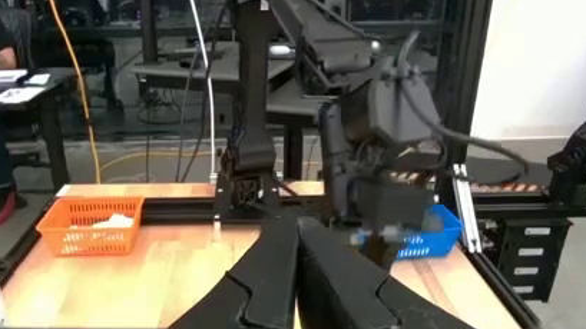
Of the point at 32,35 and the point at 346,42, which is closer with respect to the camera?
the point at 346,42

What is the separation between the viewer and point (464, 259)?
76.0cm

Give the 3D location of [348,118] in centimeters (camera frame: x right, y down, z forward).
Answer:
(5.2, -4.4, 44.6)

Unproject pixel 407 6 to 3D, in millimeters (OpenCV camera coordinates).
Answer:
(811, -1134, 3378)

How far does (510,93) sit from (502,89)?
72 mm

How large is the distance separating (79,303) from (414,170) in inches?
19.23

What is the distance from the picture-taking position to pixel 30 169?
274.3 centimetres

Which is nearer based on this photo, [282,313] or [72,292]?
[282,313]

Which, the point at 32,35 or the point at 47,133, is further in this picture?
the point at 32,35

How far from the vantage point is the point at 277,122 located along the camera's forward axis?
1291mm

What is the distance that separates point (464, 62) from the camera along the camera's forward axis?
1190 mm

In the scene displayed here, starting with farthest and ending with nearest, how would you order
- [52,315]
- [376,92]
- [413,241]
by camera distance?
1. [413,241]
2. [52,315]
3. [376,92]

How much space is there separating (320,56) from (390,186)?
5.76 inches

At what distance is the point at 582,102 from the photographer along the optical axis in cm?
335.7

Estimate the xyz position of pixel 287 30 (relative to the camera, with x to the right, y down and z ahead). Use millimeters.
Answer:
(-8, -156, 541)

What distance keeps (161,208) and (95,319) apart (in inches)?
11.15

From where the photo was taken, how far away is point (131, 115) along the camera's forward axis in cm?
332.3

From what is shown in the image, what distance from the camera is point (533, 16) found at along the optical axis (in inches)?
122.37

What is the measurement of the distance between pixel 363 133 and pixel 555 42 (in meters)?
3.303

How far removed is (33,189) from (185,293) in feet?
7.488

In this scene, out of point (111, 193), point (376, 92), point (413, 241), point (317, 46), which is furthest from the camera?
point (111, 193)

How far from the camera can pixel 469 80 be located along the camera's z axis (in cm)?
120.9

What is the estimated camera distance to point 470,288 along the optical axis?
2.280 feet
